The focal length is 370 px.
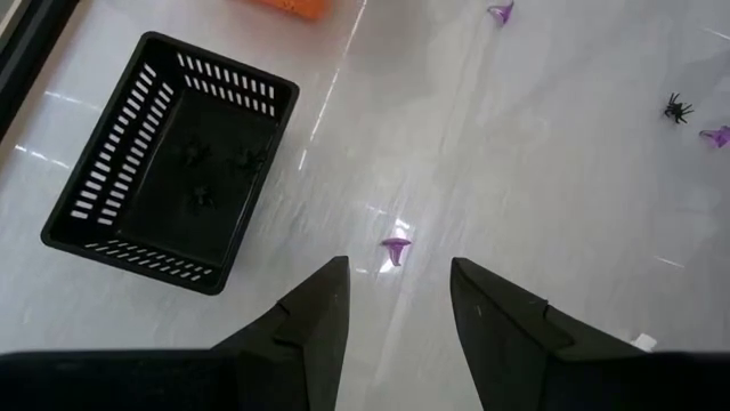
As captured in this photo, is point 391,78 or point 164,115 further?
point 391,78

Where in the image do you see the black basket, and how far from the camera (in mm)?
(172, 161), 288 mm

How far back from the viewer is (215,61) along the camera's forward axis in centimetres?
25.8

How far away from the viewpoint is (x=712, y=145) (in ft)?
1.242

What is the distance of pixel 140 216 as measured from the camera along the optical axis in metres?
0.278

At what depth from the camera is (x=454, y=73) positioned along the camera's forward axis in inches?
13.63

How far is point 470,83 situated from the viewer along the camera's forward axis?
347mm

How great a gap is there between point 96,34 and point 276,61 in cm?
14.6

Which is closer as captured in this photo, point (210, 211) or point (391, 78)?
point (210, 211)

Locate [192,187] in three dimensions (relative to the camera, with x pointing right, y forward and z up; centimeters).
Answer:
(-13.8, 28.8, 1.7)

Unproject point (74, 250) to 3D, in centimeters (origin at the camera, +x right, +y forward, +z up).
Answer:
(-17.9, 22.3, -2.5)

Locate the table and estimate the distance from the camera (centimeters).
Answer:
(548,150), 34.8 centimeters

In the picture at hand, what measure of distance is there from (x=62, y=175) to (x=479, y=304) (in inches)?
12.92

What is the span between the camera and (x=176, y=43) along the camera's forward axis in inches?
9.98

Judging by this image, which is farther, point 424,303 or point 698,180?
point 698,180

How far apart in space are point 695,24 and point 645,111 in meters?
0.130

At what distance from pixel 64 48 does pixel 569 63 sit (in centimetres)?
45.4

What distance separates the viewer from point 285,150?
1.016 ft

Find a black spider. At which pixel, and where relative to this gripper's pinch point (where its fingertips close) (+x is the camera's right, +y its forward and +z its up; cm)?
(679, 109), offset (31.3, 27.0, 12.3)

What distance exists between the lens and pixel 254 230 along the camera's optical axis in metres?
0.295
